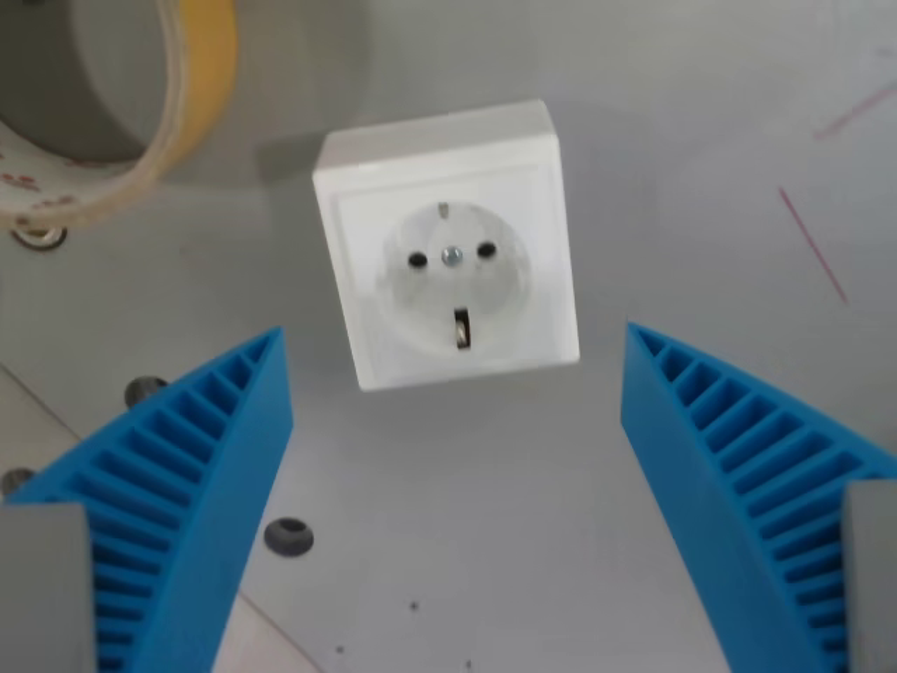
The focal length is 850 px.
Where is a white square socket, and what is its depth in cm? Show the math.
Position in the image: (443, 213)
Edges: (430, 118), (467, 376)
Apparent size = √((467 − 430)² + (376 − 118)²) = 261 px
Actual size ≈ 7.2 cm
Depth = focal length × actual size / apparent size = 850 × 7.2 / 261 = 23.4 cm
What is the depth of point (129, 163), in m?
0.245
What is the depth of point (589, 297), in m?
0.267
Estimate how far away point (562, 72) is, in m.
0.238
